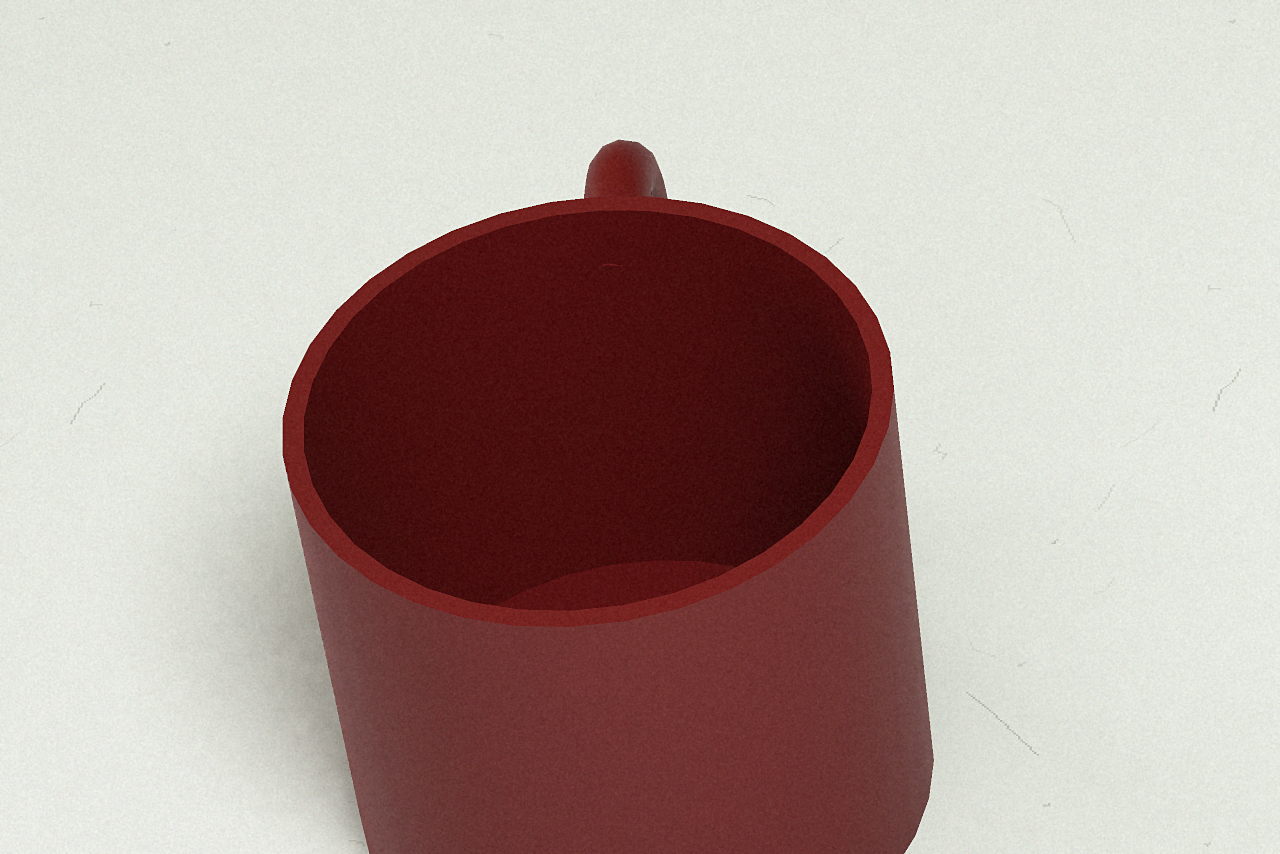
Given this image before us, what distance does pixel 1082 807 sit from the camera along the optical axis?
0.81 meters

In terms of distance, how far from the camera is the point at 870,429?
30.11 inches

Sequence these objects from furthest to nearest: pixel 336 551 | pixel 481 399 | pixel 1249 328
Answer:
pixel 1249 328
pixel 481 399
pixel 336 551

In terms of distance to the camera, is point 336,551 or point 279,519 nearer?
point 336,551

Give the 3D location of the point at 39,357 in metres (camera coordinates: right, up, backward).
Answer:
(-0.097, 0.011, -0.906)

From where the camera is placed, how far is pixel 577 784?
766mm

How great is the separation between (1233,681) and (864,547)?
0.286 feet

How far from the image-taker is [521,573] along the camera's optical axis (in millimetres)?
848

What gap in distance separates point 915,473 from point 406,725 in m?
0.12

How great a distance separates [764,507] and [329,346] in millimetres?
82

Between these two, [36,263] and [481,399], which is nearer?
[481,399]

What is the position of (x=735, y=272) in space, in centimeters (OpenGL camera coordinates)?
(1.4, 2.2, -80.3)

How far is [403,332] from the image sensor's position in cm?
80.4

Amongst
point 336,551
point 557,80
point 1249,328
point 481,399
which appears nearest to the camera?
point 336,551

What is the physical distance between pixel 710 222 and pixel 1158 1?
0.17m

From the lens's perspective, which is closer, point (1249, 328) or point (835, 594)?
point (835, 594)

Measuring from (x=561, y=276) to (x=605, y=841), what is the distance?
87 millimetres

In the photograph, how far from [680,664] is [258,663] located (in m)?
0.12

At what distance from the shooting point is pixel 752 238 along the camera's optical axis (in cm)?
79.6

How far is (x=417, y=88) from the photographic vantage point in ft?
3.10

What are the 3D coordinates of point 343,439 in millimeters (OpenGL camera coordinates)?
(-42, -2, -799)

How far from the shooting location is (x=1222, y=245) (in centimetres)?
89.5

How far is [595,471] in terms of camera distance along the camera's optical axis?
839 millimetres
